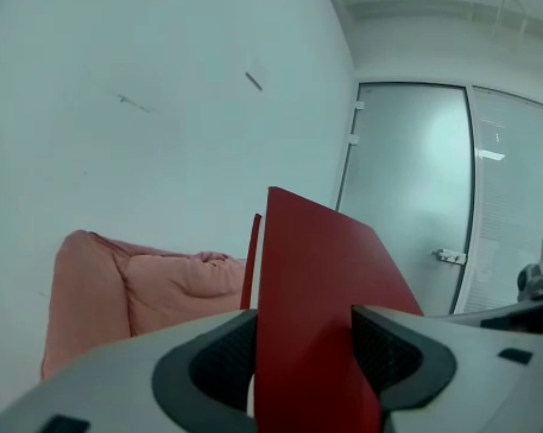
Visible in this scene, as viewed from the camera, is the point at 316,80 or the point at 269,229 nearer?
the point at 269,229

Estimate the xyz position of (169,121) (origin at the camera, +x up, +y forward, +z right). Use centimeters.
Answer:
(21.4, 36.9, -24.0)

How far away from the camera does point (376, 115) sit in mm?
1125

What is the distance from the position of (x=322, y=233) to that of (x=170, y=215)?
386mm

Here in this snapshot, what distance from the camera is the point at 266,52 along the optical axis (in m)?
0.52

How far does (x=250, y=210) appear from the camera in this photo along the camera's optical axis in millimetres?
612

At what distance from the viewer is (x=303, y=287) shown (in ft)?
0.38

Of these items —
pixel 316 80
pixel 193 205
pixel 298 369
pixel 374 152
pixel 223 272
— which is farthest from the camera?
pixel 374 152

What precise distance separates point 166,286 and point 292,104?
0.77m

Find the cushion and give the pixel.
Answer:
[139, 284]

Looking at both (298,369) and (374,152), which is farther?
(374,152)

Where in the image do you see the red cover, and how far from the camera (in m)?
(319, 350), 0.092 m

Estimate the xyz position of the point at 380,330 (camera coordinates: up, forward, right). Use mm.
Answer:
(-59, 71, 53)

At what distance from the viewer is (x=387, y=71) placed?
1.07m

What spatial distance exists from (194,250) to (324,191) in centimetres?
82.3

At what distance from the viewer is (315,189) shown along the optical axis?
3.135 feet

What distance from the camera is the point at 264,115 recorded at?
586 mm

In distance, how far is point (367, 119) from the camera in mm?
1163

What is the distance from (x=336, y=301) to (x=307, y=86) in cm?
94.2
